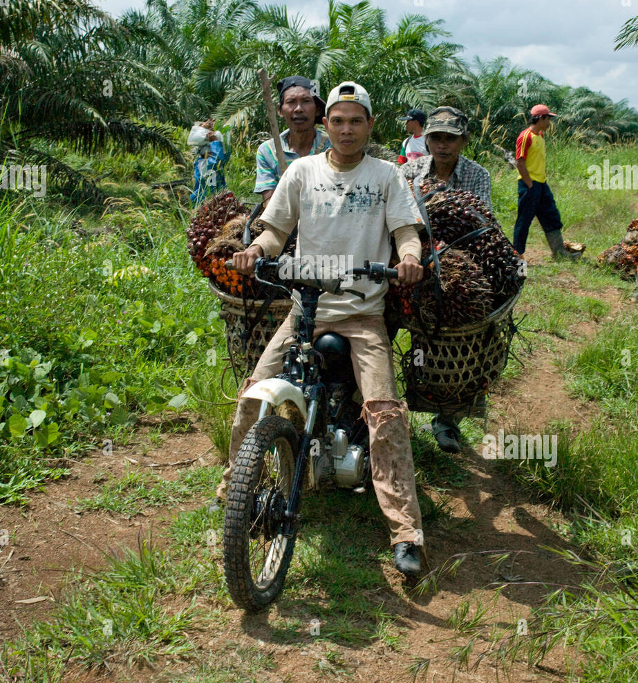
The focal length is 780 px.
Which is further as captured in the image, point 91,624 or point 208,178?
point 208,178

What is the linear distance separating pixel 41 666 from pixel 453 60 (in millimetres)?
22692

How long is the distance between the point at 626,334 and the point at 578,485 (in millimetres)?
2167

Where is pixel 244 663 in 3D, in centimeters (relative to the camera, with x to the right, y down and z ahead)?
(-26, 112, 277)

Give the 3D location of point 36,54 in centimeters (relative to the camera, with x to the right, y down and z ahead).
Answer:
(-400, -406, 1077)

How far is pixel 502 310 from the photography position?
139 inches

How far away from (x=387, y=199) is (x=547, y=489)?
1.89 metres

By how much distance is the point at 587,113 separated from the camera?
39.6 metres

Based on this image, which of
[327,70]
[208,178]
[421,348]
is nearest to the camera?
[421,348]

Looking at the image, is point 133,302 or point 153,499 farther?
point 133,302

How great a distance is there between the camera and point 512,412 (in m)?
5.33

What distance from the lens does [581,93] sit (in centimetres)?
4229

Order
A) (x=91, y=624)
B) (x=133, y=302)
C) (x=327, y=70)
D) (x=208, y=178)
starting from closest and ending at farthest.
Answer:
(x=91, y=624) < (x=133, y=302) < (x=208, y=178) < (x=327, y=70)

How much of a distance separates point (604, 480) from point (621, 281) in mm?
5338

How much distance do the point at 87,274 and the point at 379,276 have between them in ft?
11.7

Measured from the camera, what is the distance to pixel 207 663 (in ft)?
9.06

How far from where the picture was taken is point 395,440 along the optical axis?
334 centimetres

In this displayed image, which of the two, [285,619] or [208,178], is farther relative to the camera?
[208,178]

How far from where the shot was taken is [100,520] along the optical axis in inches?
152

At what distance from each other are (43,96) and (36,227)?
5.26 metres

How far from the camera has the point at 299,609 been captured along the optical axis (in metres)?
3.15

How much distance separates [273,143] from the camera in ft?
13.9

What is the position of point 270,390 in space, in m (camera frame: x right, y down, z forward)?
(-0.19, 0.19, 3.06)
